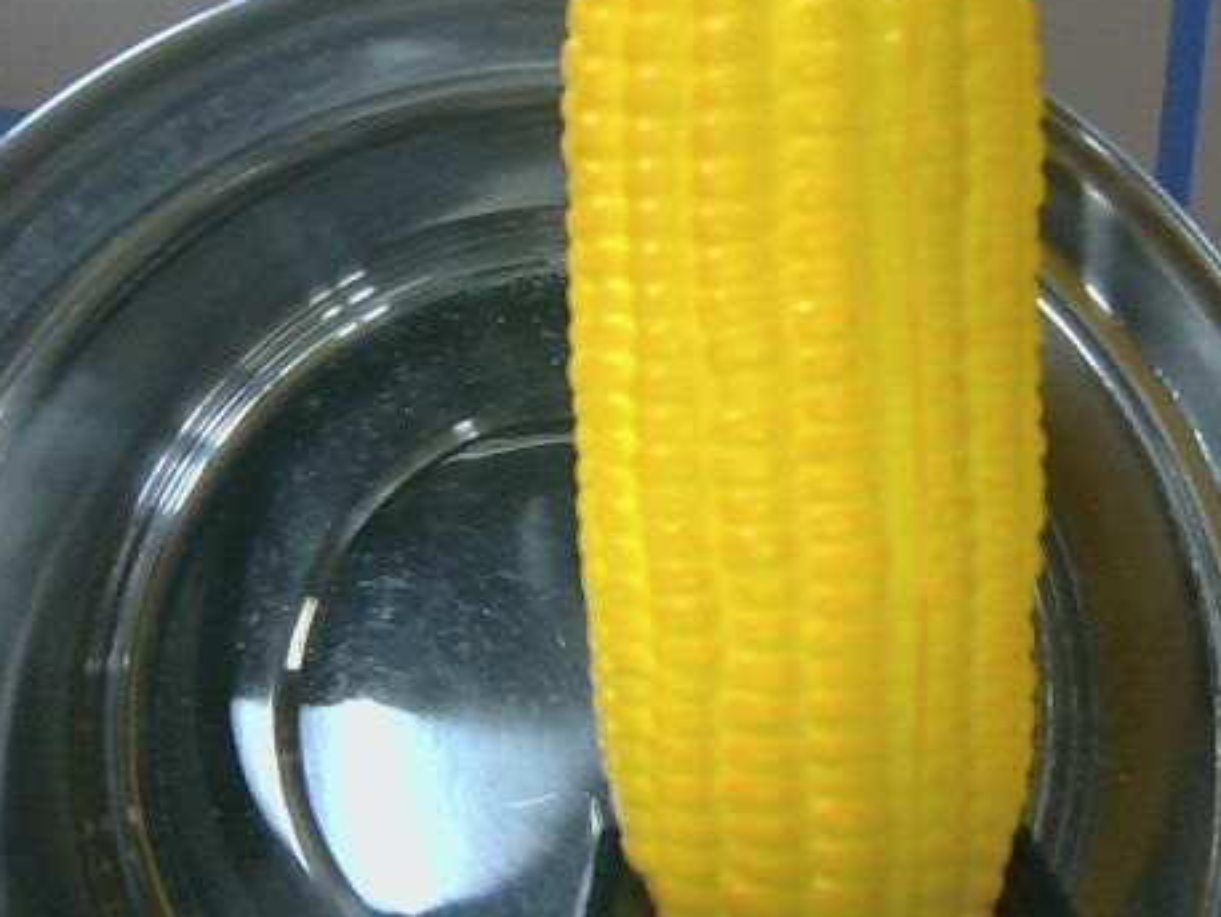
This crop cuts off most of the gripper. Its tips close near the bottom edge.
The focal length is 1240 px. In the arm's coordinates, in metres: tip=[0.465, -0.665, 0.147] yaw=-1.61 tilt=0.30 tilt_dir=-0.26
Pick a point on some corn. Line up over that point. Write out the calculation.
Corn: at (801, 150)
Going straight down, the gripper lands at: (812, 900)
Offset right in the image ≈ -0.006 m
Offset up in the image ≈ 0.079 m
Image right, in the arm's axes = (cos(yaw), sin(yaw)) = (cos(-1.61), sin(-1.61)) = (-0.039, -0.999)
Image up, in the arm's axes = (-sin(yaw), cos(yaw)) = (0.999, -0.039)
Move = offset right × image right + offset up × image up = -0.006 × (-0.039, -0.999) + 0.079 × (0.999, -0.039) = (0.079, 0.003) m
Goal = tip + move = (0.465, -0.665) + (0.079, 0.003) = (0.544, -0.662) m
Length of the move = √(0.079² + 0.003²) = 0.079 m
Lined up before the move (within 0.02 m)? 0.079 ≥ 0.02, so no
